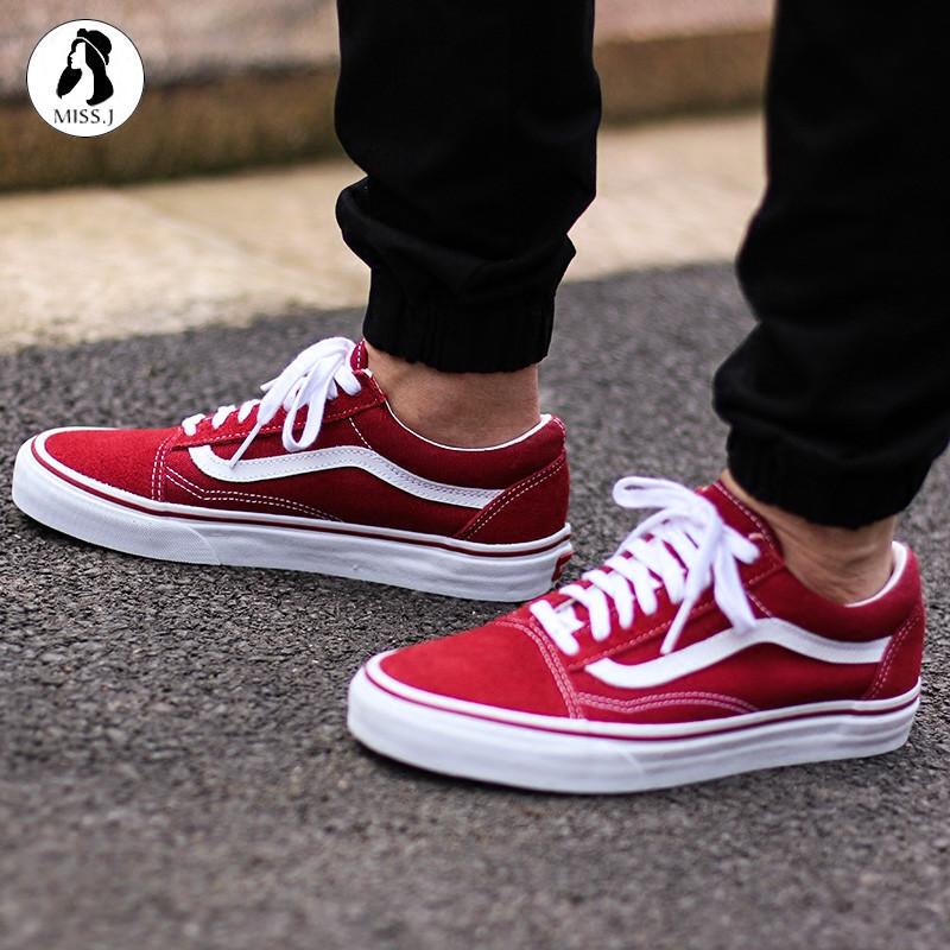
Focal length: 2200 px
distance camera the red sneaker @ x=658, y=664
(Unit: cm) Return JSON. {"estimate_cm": 103.0}
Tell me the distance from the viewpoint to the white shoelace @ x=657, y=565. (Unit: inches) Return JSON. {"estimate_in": 41.2}
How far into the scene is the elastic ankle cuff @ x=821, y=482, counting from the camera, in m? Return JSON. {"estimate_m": 0.994}
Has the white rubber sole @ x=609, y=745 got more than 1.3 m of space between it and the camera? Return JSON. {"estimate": false}
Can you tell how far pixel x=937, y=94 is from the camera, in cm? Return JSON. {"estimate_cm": 93.9}
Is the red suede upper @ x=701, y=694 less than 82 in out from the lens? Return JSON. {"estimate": true}
